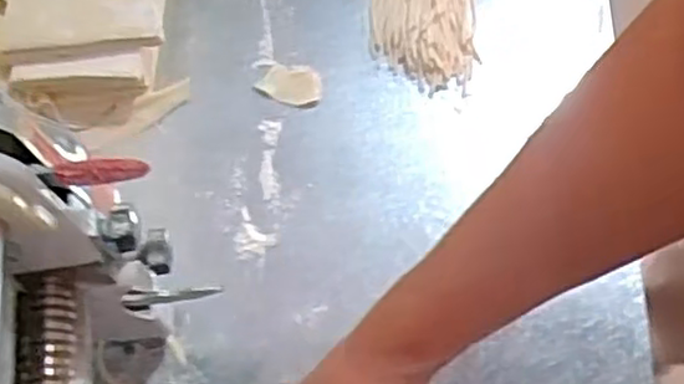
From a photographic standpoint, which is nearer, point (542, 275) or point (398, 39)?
point (542, 275)

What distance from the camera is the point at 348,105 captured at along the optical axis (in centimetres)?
71.4

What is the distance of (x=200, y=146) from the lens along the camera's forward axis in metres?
0.700

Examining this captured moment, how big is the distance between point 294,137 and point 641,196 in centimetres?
35.0

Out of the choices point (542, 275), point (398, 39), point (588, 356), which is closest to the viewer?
point (542, 275)

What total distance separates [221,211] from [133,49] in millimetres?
154

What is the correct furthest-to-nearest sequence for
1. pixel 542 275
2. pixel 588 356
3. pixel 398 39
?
pixel 398 39
pixel 588 356
pixel 542 275

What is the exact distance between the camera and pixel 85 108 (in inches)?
28.11

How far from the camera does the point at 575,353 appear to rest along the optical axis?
0.632 metres

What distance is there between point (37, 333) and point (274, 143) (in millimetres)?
303

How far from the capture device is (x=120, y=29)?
2.224 feet

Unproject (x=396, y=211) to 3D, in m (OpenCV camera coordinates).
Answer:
(0.043, 0.015, 0.674)

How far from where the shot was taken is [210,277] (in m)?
0.653

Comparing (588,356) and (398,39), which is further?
(398,39)

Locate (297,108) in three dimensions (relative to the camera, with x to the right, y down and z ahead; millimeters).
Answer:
(-38, -72, 712)

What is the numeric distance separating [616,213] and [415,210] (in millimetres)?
268

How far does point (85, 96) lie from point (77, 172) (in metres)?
0.383

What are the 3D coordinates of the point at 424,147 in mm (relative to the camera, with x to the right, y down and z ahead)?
(68, -38, 696)

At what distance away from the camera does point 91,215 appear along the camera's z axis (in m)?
0.405

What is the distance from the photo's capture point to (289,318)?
0.642m

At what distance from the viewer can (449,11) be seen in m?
0.734

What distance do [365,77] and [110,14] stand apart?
22.3cm

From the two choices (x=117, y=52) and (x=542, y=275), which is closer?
(x=542, y=275)
